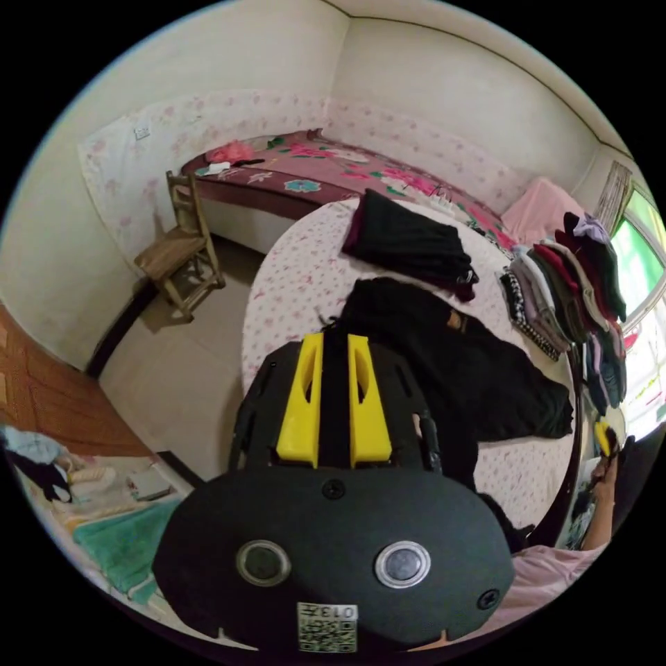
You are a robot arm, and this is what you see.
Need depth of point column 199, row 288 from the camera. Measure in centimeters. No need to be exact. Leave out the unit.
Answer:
117
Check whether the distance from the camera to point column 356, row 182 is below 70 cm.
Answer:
nope
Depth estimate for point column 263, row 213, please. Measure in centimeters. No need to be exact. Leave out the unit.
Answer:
97
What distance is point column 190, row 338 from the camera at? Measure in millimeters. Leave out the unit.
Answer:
1143
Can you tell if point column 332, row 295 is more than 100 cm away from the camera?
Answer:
nope
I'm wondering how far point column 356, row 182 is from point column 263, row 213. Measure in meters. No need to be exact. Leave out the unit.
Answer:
0.61
